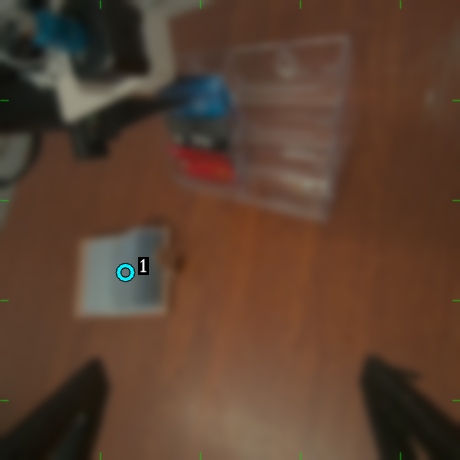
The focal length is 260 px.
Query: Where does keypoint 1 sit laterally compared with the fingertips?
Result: 14.2 cm to the left
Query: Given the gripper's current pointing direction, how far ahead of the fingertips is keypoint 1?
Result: 20.5 cm
